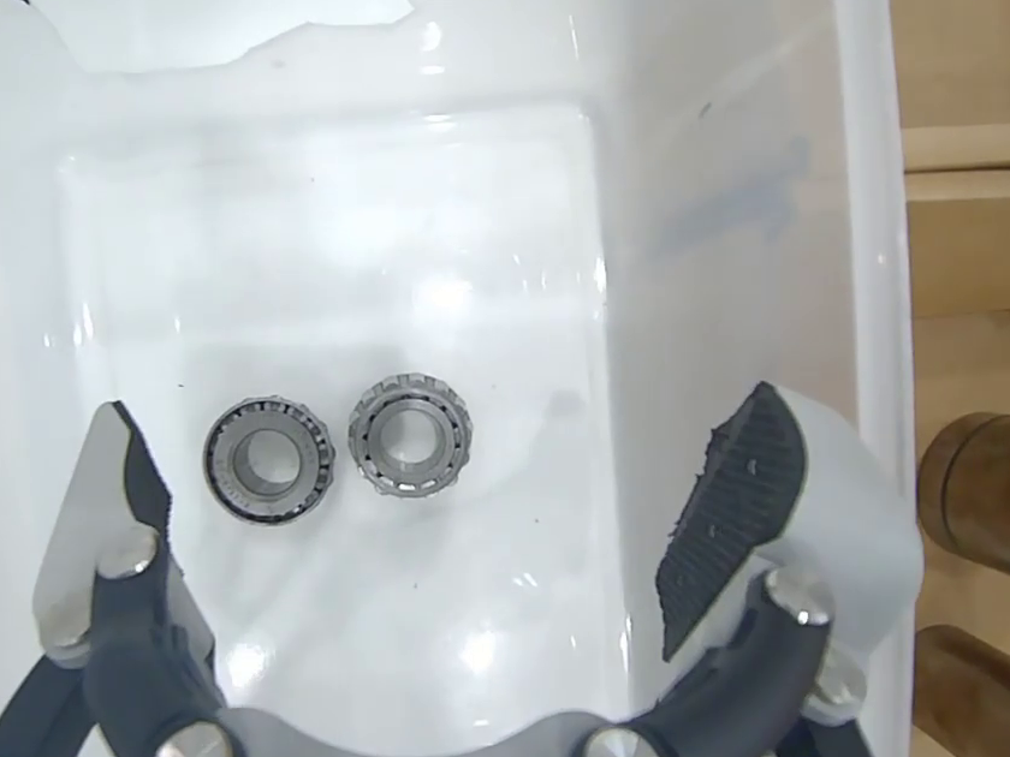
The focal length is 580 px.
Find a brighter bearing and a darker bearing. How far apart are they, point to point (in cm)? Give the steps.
Brighter bearing: at (411, 435), depth ≈ 17.7 cm
Darker bearing: at (267, 460), depth ≈ 17.7 cm
Difference across the image ≈ 4.5 cm
Depth difference = 17.7 - 17.7 = 0.0 cm
Straight-line distance = √(difference across the image² + depth difference²) = √(4.5² + 0.0²) = 4.5 cm
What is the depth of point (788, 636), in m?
0.070
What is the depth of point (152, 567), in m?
0.082
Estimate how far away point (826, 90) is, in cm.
9.0
